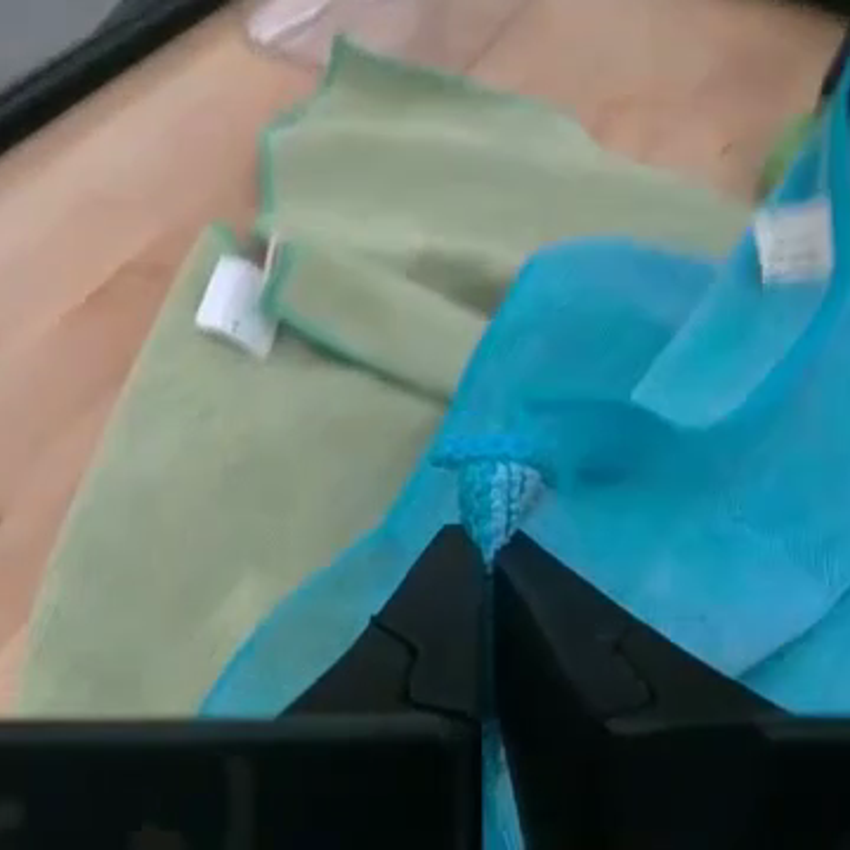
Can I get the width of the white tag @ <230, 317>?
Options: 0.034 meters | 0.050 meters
0.034 meters
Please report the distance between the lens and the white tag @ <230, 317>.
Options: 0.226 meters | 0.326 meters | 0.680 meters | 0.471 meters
0.326 meters
